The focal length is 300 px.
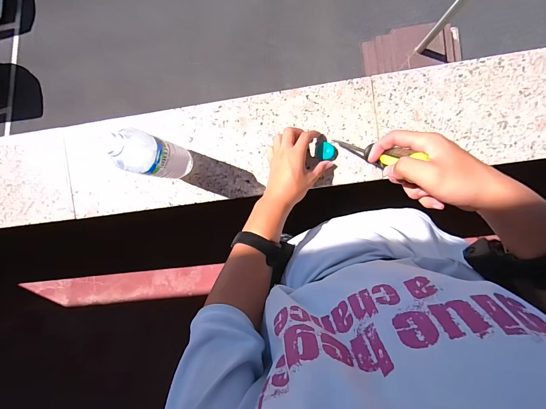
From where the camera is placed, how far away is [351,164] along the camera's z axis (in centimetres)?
55.1

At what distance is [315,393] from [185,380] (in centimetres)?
17.1

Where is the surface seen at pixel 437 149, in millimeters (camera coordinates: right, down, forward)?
(172, -58, 315)

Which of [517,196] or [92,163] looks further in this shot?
[92,163]

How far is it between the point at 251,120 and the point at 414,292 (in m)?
0.409

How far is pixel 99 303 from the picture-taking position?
4.716ft

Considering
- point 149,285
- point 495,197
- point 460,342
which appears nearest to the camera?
point 460,342

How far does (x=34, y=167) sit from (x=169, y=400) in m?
0.543

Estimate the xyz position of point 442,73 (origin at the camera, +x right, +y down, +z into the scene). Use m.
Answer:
(0.298, -0.231, 0.530)

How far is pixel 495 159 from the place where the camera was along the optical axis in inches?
20.85

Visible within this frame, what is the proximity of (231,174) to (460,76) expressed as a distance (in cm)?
44.1

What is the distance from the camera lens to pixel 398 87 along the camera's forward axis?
0.536 meters

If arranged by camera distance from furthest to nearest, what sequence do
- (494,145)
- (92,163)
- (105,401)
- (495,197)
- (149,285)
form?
(105,401) → (149,285) → (92,163) → (494,145) → (495,197)

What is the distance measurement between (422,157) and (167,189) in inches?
17.72

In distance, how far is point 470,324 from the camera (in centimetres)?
22.6

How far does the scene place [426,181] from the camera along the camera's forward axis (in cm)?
29.9

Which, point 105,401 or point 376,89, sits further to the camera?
point 105,401

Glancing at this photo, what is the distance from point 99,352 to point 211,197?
72.02 inches

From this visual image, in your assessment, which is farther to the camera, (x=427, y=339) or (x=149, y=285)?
(x=149, y=285)

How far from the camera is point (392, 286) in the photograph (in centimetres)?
29.7

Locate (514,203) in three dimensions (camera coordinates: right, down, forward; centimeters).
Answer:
(23.5, -0.1, 29.4)

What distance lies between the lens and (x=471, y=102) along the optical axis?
1.734 feet

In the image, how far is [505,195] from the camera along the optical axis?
0.291 meters
